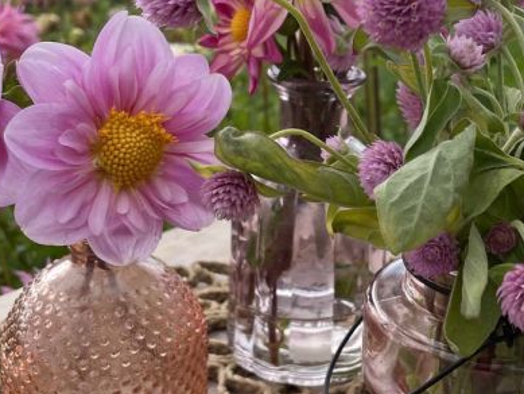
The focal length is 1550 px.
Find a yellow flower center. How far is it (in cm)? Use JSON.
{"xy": [131, 147], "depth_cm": 63.4}
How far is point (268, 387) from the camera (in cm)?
80.5
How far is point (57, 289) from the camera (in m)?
0.699
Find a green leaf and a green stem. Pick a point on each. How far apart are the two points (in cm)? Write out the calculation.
Green leaf: pixel (287, 167), depth ≈ 59.6 cm
Green stem: pixel (310, 42), depth ≈ 61.5 cm
Gap across the image ≈ 5.0 cm
Depth gap = 61.5 − 59.6 = 1.9 cm
Distance = √(gap across the image² + depth gap²) = √(5.0² + 1.9²) = 5.3 cm
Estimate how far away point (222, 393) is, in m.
0.795
